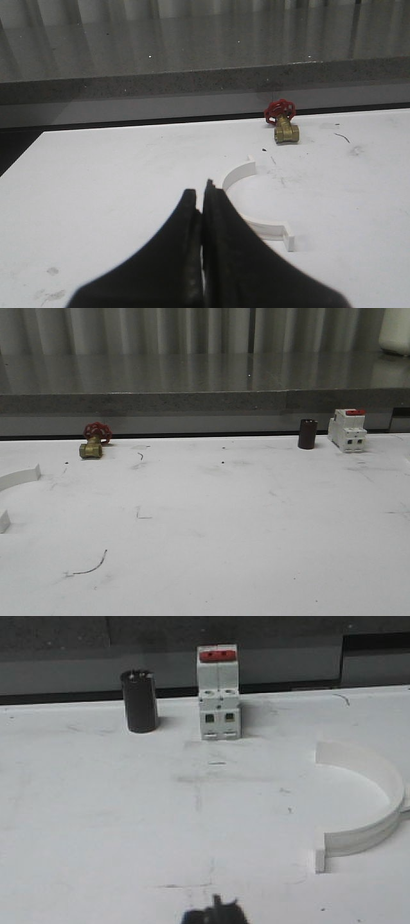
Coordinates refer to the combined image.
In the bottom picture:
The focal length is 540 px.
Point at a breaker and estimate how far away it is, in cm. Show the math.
Pixel: (220, 709)
Edge pixels: (199, 693), (239, 691)
Span in pixels = sqrt((239 - 199)^2 + (693 - 691)^2) = 40 px
Actual span: about 3.5 cm
Depth = focal length * actual span / span in pixels = 540 * 3.5 / 40 = 47.2 cm
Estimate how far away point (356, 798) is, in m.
0.41
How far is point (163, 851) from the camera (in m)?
0.37
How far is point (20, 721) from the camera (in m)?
0.54
